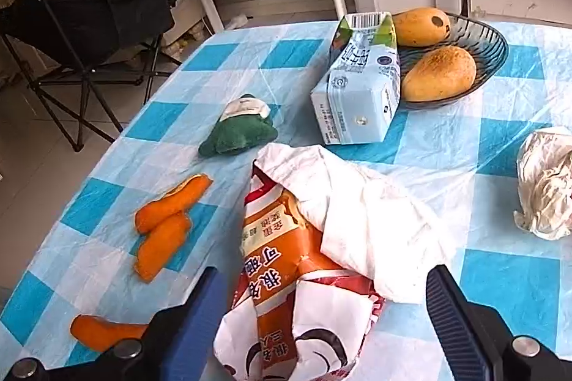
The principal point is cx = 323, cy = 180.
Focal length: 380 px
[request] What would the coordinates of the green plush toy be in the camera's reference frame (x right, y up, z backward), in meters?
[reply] -0.061, 0.036, -0.270
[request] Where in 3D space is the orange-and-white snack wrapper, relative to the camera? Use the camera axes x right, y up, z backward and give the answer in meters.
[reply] -0.008, -0.045, -0.151
